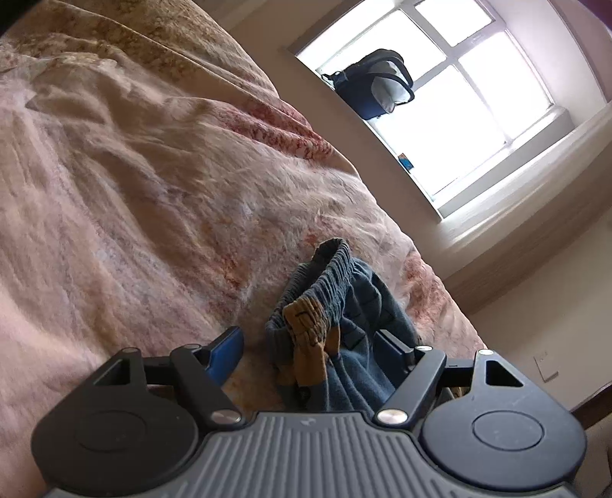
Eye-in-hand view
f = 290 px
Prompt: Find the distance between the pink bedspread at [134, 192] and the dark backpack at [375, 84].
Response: It's about 59.7 inches.

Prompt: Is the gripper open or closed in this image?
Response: The gripper is open.

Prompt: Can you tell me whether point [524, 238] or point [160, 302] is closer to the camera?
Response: The closer one is point [160, 302].

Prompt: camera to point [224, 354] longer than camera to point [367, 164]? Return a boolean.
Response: False

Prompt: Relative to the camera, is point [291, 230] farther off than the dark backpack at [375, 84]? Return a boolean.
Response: False

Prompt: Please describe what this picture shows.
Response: The picture shows a robot gripper in front of a crumpled blue garment with a tan patch, resting on a pink patterned bed covering, with a dark bag on the sill of a bright window in the background.

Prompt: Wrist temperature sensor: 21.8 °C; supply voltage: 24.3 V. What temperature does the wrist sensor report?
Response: 21.8 °C

